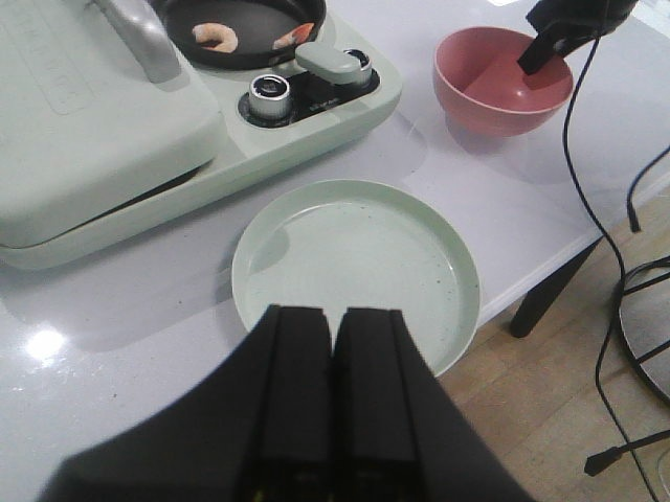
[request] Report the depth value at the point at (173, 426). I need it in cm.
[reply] Depth: 7.1 cm.
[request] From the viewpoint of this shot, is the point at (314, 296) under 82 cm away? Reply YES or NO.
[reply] YES
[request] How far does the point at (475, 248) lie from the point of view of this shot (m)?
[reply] I'd say 0.437 m.
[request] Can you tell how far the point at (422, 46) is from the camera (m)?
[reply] That's 0.607 m.
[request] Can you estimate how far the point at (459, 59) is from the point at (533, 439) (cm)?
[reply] Just about 93.2 cm.
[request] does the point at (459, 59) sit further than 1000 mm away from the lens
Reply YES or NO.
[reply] NO
